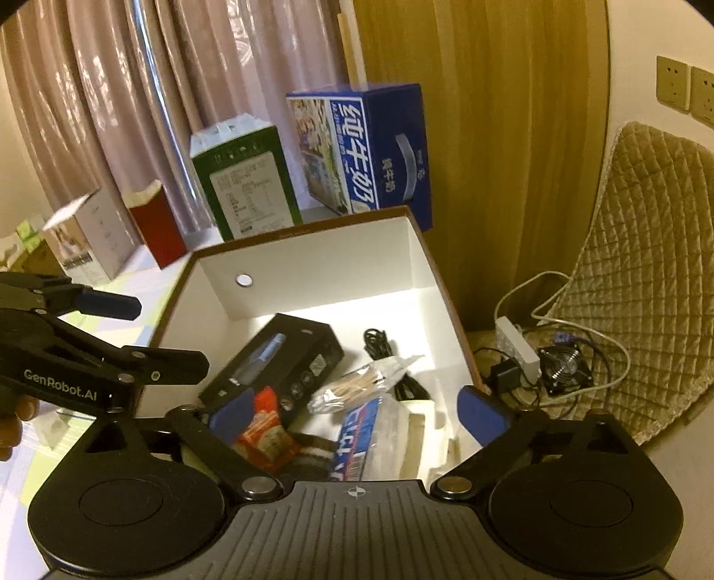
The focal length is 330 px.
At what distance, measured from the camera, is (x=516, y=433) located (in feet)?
0.245

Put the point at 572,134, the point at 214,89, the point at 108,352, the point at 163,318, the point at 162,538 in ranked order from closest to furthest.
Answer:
the point at 162,538
the point at 108,352
the point at 163,318
the point at 572,134
the point at 214,89

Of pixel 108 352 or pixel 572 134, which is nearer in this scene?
pixel 108 352

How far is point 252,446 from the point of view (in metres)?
0.222

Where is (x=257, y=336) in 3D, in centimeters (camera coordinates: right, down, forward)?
(-10.0, 2.8, 33.1)

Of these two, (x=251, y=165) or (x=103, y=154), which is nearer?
(x=251, y=165)

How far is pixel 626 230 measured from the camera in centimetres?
44.0

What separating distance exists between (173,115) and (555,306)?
1.525 metres

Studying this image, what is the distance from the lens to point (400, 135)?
1.240 ft

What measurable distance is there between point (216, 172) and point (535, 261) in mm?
687

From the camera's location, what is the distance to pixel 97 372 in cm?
9.4

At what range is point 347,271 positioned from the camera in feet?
1.230

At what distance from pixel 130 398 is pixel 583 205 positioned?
825 millimetres

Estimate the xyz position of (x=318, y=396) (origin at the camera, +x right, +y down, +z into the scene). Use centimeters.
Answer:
(-3.2, 7.4, 27.9)

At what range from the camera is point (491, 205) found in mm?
608

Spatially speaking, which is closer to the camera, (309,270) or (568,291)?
(309,270)

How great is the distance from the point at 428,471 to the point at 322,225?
0.249m

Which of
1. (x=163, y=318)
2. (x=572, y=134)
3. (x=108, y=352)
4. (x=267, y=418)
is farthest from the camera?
(x=572, y=134)

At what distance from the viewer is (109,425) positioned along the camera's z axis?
0.067m

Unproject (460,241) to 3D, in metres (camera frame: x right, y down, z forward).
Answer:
(0.215, -0.140, 0.658)

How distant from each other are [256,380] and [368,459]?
0.122 metres

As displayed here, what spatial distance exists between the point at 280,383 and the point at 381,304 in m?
0.168

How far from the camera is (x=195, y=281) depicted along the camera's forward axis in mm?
334
